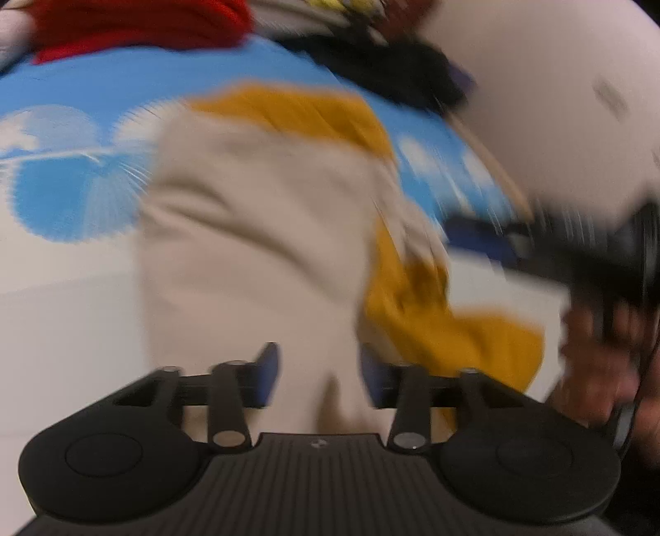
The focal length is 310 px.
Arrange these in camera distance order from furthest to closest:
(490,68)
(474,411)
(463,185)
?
1. (490,68)
2. (463,185)
3. (474,411)

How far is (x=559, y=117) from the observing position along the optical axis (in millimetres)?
754

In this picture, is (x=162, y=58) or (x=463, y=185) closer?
(x=162, y=58)

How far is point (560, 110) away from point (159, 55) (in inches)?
49.41

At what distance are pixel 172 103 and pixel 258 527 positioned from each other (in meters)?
0.55

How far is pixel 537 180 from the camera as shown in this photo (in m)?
0.90

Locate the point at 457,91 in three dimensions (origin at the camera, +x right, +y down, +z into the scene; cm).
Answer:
(47.3, -67.0, 90.0)

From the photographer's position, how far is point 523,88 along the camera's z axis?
2.798ft

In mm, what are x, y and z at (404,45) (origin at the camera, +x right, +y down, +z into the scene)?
(258, -776, 799)

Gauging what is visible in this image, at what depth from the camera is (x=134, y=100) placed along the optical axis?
14.51 inches

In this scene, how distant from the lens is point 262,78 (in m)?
0.57

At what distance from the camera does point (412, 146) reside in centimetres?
67.8

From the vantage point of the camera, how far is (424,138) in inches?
29.69

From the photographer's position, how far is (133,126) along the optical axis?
1.111ft

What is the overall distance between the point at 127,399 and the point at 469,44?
1618 mm

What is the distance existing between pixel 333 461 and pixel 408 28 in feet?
5.33

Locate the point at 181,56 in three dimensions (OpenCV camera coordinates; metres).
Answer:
(-0.334, -0.498, 0.503)

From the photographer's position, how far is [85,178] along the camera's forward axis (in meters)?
0.26

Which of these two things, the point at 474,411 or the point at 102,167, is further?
the point at 102,167

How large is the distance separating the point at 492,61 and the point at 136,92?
4.341 feet

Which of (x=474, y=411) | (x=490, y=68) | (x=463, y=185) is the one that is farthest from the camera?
(x=490, y=68)

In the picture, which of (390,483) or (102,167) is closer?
(390,483)

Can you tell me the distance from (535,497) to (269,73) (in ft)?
2.58
